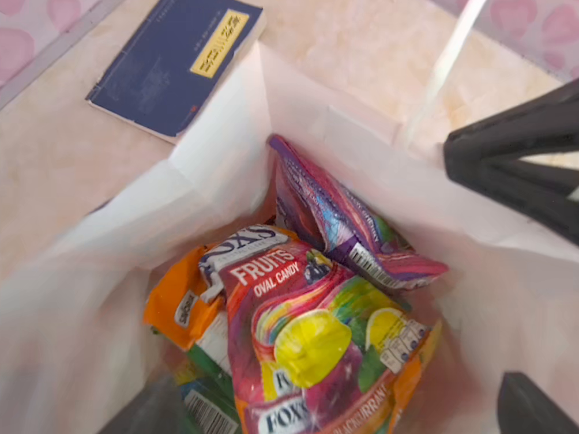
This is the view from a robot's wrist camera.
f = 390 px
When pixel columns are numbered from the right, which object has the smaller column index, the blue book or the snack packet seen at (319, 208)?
the snack packet

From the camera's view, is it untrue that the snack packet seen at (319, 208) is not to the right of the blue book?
yes

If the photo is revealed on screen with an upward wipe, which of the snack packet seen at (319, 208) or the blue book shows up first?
the snack packet

